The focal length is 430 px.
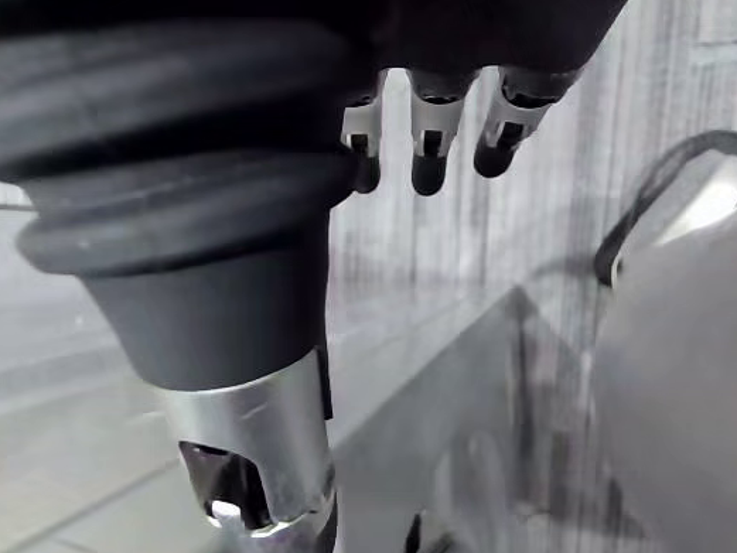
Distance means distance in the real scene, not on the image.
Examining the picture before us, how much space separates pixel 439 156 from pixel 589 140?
1.394ft

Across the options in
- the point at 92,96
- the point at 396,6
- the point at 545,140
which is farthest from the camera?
the point at 545,140

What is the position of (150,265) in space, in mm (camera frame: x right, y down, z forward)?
(-26, -1, 51)

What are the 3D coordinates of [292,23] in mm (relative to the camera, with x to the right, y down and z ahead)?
(-9, -29, 50)

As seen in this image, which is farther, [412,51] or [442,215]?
[442,215]

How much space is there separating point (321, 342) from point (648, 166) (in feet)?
1.812

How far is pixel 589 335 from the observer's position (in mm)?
536

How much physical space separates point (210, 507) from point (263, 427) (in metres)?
0.017

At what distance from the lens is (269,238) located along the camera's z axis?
0.055 m

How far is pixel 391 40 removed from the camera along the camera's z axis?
0.074 metres

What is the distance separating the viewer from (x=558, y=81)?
113 millimetres

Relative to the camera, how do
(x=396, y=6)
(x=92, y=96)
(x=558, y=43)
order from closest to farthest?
(x=92, y=96), (x=396, y=6), (x=558, y=43)

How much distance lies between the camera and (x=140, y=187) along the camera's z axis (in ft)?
0.162

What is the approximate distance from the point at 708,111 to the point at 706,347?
43.6cm

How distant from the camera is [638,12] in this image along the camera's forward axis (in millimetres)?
492

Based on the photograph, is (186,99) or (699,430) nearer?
(186,99)

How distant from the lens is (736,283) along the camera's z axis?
168 mm

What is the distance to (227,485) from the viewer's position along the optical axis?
6.6cm

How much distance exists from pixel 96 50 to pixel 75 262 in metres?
0.024

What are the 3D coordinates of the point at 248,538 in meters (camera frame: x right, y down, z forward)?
(-0.020, 0.043, 0.069)

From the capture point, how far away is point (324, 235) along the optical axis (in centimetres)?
6.7

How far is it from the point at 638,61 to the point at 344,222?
409mm

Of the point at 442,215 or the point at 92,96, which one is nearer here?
the point at 92,96
